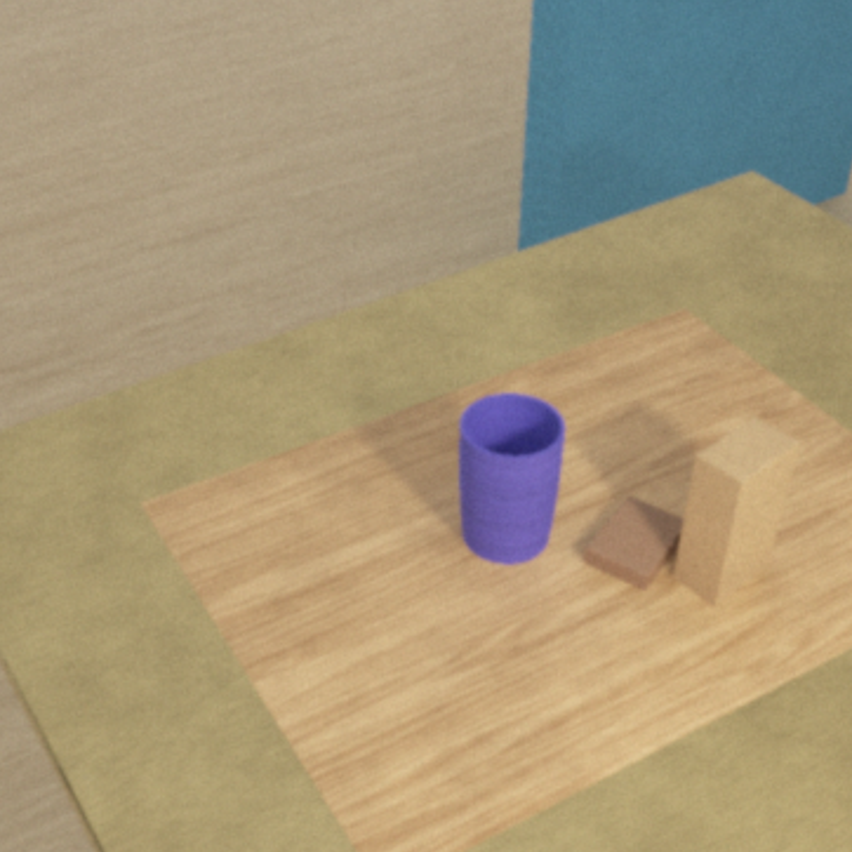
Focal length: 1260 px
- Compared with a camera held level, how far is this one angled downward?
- About 39 deg
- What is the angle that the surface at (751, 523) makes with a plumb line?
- About 0 deg
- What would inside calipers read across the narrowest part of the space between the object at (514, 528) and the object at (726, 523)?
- About 9 centimeters
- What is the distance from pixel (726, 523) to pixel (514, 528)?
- About 14 centimeters
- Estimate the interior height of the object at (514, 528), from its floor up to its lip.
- About 10 centimeters
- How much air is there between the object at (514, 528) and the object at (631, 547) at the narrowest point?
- About 3 centimeters
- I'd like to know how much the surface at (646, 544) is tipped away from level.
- About 0 deg
